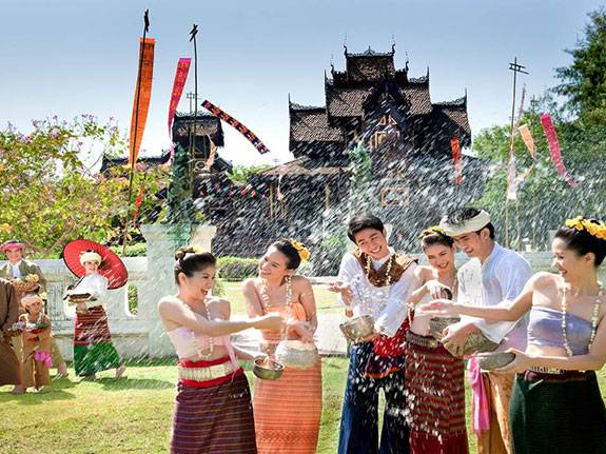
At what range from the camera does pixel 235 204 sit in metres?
32.7

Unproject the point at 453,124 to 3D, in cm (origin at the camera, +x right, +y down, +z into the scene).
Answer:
(594, -403, 3114)

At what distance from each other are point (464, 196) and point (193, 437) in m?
28.0

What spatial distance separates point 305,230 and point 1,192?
53.2 feet

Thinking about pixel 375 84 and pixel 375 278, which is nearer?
pixel 375 278

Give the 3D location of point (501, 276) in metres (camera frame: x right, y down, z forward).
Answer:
(1.13, 0.28, 4.52)

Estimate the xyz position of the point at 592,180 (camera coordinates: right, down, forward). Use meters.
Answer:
(9.80, -1.57, 26.93)

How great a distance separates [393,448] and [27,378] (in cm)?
546

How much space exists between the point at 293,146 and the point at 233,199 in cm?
337

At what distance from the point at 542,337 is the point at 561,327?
0.35 feet

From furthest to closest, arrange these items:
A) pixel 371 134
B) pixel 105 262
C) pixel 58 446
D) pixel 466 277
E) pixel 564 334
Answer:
1. pixel 371 134
2. pixel 105 262
3. pixel 58 446
4. pixel 466 277
5. pixel 564 334

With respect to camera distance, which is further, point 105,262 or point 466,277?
point 105,262

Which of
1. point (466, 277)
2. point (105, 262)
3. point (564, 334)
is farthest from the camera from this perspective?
point (105, 262)

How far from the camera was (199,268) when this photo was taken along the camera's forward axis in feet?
13.8

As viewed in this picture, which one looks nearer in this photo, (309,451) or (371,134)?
(309,451)

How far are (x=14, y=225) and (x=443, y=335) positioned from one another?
11.3 m

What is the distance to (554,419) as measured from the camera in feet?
12.1

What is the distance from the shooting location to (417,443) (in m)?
4.57

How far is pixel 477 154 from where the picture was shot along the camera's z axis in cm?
4335

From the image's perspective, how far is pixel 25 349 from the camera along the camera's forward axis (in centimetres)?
869

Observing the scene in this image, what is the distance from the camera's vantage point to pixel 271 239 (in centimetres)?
2998

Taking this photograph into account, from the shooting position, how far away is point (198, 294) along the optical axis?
167 inches

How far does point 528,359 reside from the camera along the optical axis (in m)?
3.57
